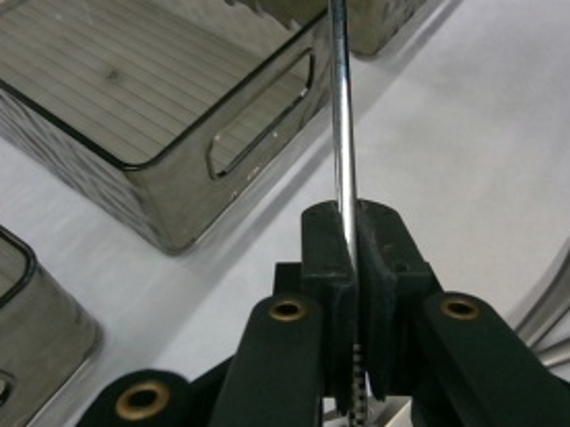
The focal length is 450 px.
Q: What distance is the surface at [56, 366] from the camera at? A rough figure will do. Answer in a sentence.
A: The range from the camera to the surface at [56, 366] is 7 in.
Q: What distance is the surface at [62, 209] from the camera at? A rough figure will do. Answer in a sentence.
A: The range from the camera to the surface at [62, 209] is 10 in.
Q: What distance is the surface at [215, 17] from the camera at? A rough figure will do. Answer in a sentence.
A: The range from the camera to the surface at [215, 17] is 12 in.
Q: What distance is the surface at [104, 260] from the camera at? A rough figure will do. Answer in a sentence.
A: The range from the camera to the surface at [104, 260] is 9 in.
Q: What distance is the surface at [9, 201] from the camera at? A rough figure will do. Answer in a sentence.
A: The range from the camera to the surface at [9, 201] is 10 in.
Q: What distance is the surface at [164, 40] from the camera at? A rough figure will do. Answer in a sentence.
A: The range from the camera to the surface at [164, 40] is 13 in.
